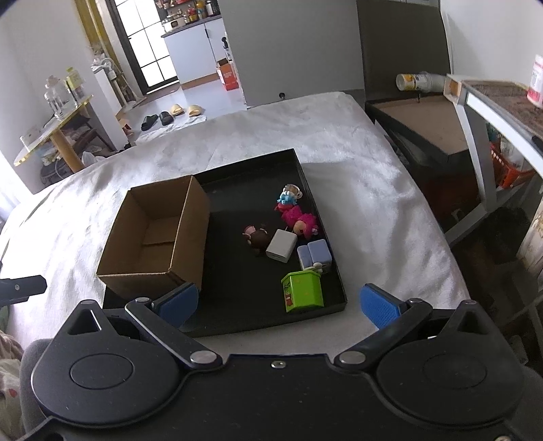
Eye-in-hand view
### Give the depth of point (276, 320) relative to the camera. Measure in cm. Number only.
32.5

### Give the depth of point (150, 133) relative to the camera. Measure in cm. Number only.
195.1

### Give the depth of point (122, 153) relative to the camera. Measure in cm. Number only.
81.9

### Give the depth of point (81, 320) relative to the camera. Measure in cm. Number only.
6.5

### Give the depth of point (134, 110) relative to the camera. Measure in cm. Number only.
264.3

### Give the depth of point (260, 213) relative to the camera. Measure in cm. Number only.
47.7

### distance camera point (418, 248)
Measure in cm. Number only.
36.4

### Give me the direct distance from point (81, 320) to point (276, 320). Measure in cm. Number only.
28.6

